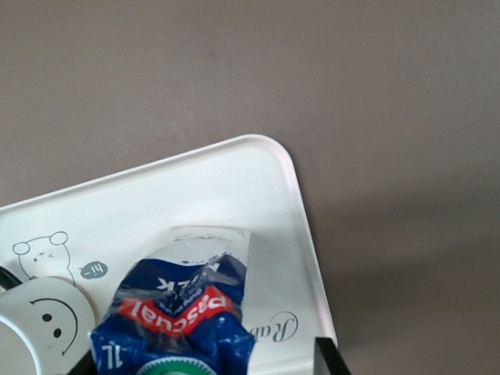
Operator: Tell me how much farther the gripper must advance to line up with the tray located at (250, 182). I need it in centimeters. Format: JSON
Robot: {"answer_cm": 14.2}
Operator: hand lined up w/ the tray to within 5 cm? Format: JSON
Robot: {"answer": false}
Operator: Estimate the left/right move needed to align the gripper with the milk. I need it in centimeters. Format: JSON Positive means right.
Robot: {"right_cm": -0.8}
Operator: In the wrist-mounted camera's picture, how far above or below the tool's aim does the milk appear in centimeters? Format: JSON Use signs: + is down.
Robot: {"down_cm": -3.1}
